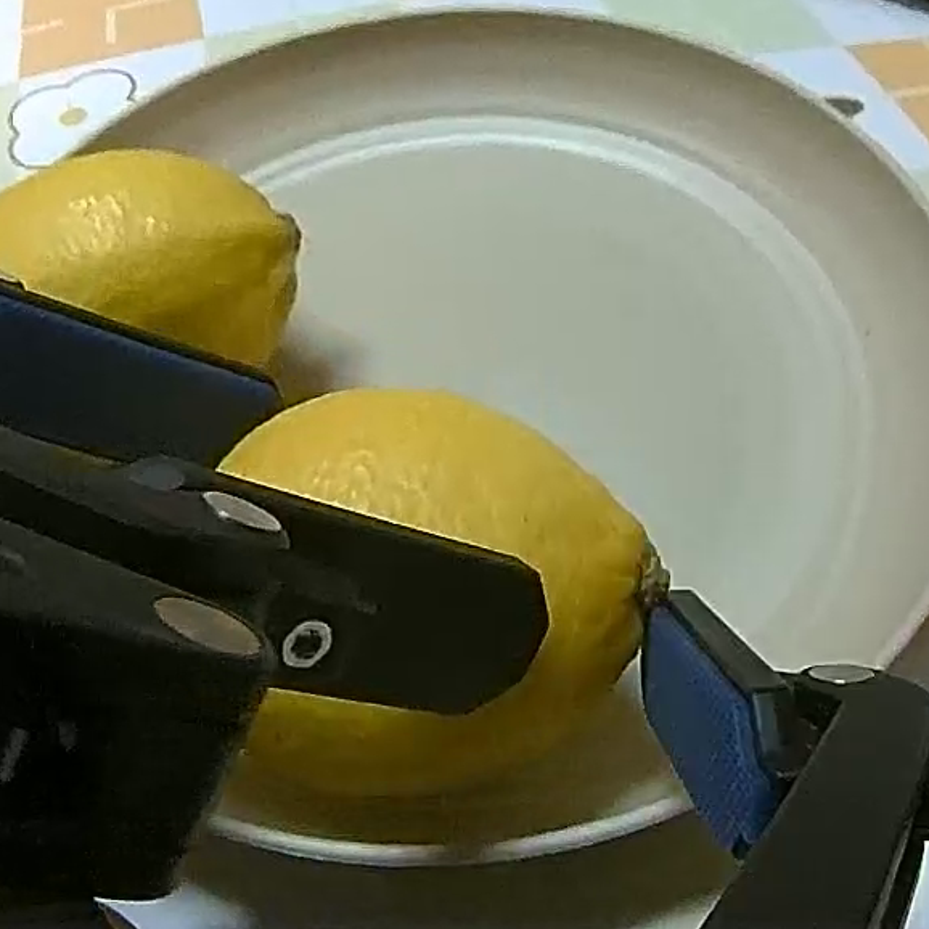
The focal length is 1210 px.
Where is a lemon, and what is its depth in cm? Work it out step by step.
Location: (147, 238)
Opposite edges: (9, 187), (295, 290)
Span in pixels = √((295 - 9)² + (290 - 187)²) = 304 px
Real span ≈ 5.4 cm
Distance from the camera = focal length × real span / span in pixels = 1210 × 5.4 / 304 = 21.5 cm
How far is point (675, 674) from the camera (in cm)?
12.4
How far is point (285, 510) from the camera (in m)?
0.109
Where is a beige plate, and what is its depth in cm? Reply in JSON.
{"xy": [603, 232], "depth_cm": 25.0}
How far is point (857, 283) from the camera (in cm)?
22.3
